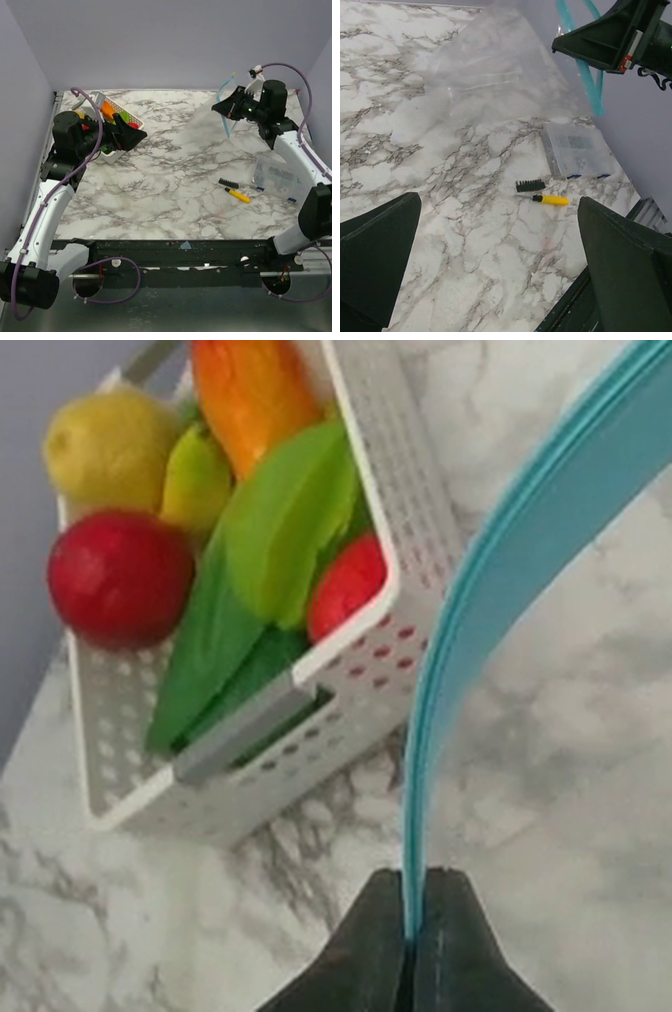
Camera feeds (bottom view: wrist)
Query: Do you know how wide the red apple at [119, 574] is? No need to be exact. Spell it out.
Result: seven centimetres
Query: Work out whether the yellow lemon at [113, 447] or the white basket at [363, 668] is the more distant one.
Result: the yellow lemon
Query: What's the z-distance of the red apple at [119, 574] from the camera? No need to be exact. Spell it out.
Result: fifty-six centimetres
Query: Please compute the straight-line distance between the red apple at [119, 574] and the yellow lemon at [113, 447]. No need to be exact. Spell it out.
Result: ten centimetres
